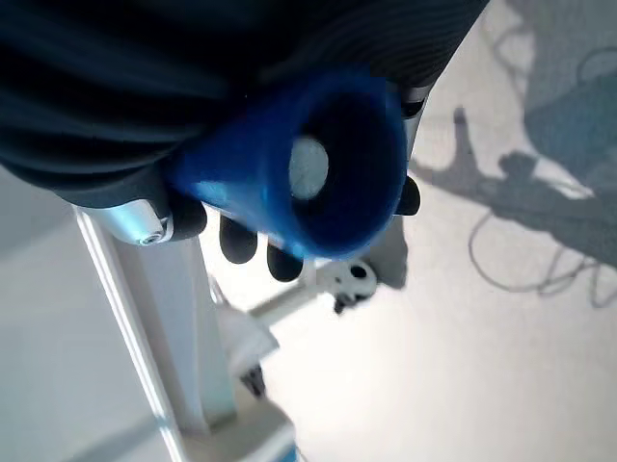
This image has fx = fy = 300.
### Estimate how far from the lens the surface at [335, 45] is. Answer in cm.
6.5

### depth check: the surface at [151, 140] beyond the surface at [106, 211]? Yes or no?
No

### Find the depth of the surface at [344, 248]. Answer in cm.
7.3

### The surface at [318, 143]: more than 4 cm from the lens or not? Yes or no?
Yes

### Estimate depth: the surface at [358, 159]. Answer in cm.
7.5

